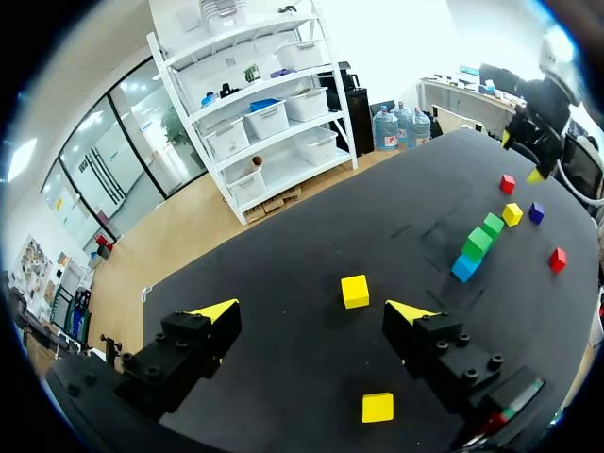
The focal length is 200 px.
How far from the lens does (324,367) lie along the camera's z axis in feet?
0.63

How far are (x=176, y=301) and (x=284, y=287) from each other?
22.8cm

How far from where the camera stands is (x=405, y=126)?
1590 mm

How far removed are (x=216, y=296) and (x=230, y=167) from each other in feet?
4.56

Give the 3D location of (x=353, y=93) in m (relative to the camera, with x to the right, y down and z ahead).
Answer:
(0.363, -1.168, 1.377)

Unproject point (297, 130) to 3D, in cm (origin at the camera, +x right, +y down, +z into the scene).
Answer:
(-9.3, -70.8, 128.1)

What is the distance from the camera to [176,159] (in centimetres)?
224.8

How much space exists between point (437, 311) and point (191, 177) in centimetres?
316.5

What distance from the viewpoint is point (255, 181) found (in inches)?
55.09

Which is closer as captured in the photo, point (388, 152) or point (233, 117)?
point (233, 117)

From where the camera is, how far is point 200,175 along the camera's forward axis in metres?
2.56

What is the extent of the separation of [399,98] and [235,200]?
2123 millimetres

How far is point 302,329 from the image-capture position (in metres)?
0.23

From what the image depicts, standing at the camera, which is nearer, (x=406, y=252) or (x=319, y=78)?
(x=406, y=252)

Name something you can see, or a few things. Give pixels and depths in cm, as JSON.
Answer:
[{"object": "small yellow cube", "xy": [356, 292], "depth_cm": 21.9}]

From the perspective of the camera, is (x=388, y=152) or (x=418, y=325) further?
(x=388, y=152)

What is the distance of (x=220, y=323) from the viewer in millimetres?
81

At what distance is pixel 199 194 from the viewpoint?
7.102ft
